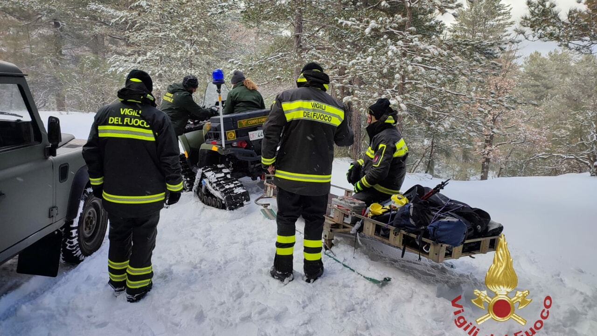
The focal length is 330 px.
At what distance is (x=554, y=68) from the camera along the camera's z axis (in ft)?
94.0

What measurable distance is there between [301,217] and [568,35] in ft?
22.4

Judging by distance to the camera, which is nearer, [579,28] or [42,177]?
[42,177]

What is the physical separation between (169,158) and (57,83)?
79.8 feet

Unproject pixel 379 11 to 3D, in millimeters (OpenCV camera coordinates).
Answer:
(2366, -4562, 9781)

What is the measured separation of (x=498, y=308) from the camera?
2.81 meters

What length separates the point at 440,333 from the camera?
105 inches

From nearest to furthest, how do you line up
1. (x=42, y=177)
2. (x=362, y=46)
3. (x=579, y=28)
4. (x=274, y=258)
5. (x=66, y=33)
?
(x=42, y=177)
(x=274, y=258)
(x=579, y=28)
(x=362, y=46)
(x=66, y=33)

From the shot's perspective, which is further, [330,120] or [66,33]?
[66,33]

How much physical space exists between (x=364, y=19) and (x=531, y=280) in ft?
22.6

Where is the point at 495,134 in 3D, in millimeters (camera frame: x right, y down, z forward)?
(4950, -851, 8422)

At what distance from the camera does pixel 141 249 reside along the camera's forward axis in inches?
116

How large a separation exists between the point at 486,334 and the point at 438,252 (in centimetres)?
70

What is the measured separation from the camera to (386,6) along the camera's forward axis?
8.16m

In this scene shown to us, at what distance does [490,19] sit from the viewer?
781 inches

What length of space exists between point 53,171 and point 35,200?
361mm

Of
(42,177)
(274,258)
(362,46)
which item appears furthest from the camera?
(362,46)

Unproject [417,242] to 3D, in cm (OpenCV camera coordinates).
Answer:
(113, 72, 320)

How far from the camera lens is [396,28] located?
9750 millimetres

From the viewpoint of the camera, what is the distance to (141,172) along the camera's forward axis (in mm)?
2814

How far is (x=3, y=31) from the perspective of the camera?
1841 centimetres

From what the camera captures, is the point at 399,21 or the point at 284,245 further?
the point at 399,21

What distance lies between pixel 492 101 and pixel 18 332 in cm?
1034
